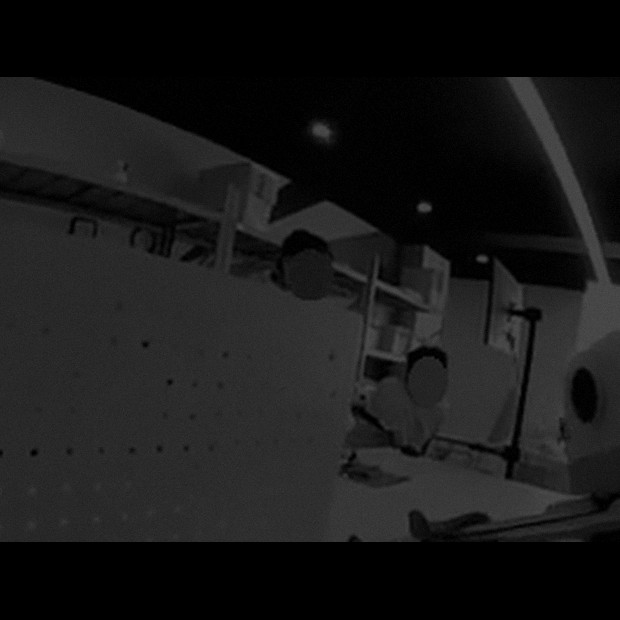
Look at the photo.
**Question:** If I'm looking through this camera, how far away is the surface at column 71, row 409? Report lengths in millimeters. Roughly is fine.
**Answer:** 295 mm

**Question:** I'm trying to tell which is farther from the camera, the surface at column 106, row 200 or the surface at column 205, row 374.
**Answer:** the surface at column 106, row 200

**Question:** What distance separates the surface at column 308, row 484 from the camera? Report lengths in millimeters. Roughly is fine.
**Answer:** 497 mm

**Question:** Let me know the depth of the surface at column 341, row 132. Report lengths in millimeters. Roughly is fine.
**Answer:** 3821 mm

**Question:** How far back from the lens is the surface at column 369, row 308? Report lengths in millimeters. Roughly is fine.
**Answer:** 3839 mm

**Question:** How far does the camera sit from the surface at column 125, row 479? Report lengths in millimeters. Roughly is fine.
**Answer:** 327 mm

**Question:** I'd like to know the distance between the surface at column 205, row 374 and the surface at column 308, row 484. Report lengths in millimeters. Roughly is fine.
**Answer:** 192 mm

